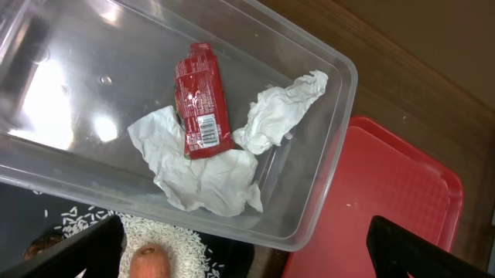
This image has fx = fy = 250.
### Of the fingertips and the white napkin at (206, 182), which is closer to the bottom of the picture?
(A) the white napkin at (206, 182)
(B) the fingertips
B

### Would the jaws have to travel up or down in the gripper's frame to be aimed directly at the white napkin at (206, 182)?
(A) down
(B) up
A

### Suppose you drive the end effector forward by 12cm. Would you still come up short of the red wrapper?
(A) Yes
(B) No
A

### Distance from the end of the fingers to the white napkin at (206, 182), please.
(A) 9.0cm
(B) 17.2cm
B

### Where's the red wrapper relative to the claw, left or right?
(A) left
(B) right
A

